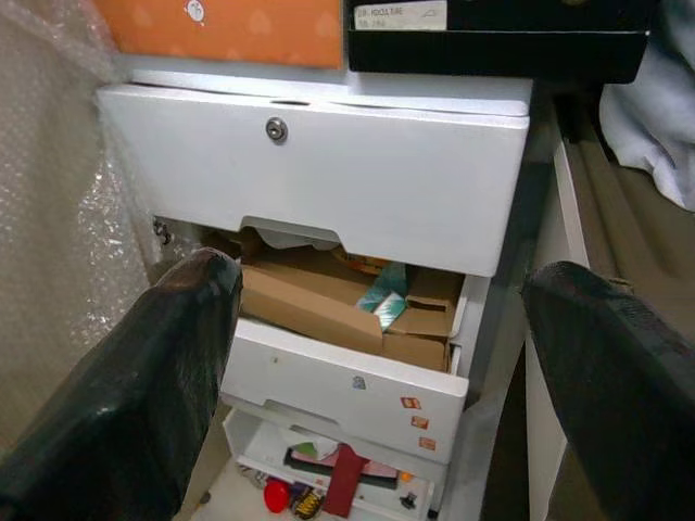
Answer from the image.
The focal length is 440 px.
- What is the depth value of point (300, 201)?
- 40.8 centimetres
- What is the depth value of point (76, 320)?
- 43.8 centimetres
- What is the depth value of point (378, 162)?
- 35.8 centimetres
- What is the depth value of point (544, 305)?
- 9.2 centimetres
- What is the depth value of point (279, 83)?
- 36.4 centimetres
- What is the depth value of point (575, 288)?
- 8.2 centimetres
